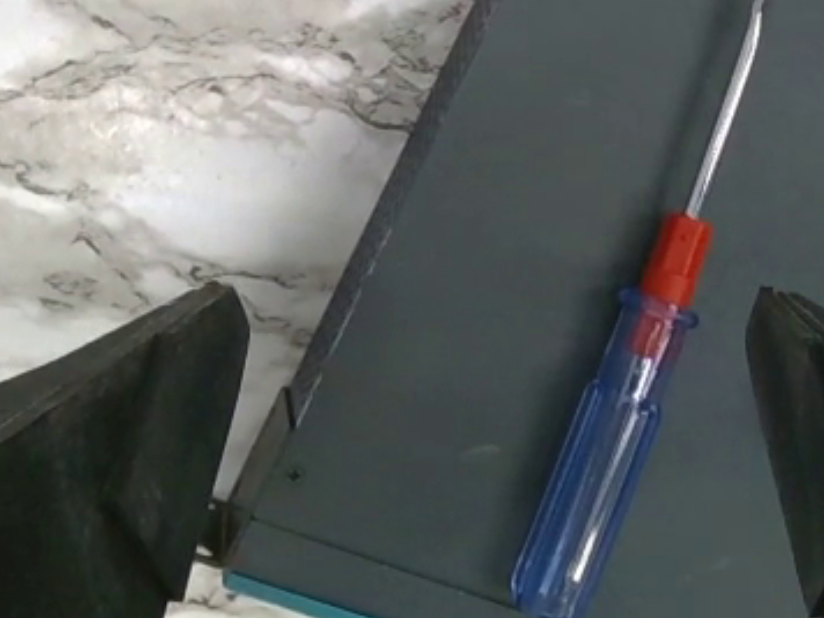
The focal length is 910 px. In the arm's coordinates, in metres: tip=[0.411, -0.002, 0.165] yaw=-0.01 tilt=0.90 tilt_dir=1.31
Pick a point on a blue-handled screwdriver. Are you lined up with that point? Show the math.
Blue-handled screwdriver: at (633, 406)
Going straight down, the gripper lands at: (395, 262)
Gap right in the image ≈ 0.063 m
Gap up in the image ≈ -0.040 m
Image right, in the arm's axes = (cos(yaw), sin(yaw)) = (cos(-0.01), sin(-0.01)) = (1.000, -0.010)
Image up, in the arm's axes = (-sin(yaw), cos(yaw)) = (0.010, 1.000)
Move = gap right * image right + gap up * image up = 0.063 * (1.000, -0.010) + (-0.040) * (0.010, 1.000) = (0.063, -0.041) m
New position = tip + move = (0.411, -0.002) + (0.063, -0.041) = (0.474, -0.043) m
Length of the move = sqrt(0.063^2 + (-0.041)^2) = 0.075 m
Lined up (within 0.02 m)? 0.075 >= 0.02, so no
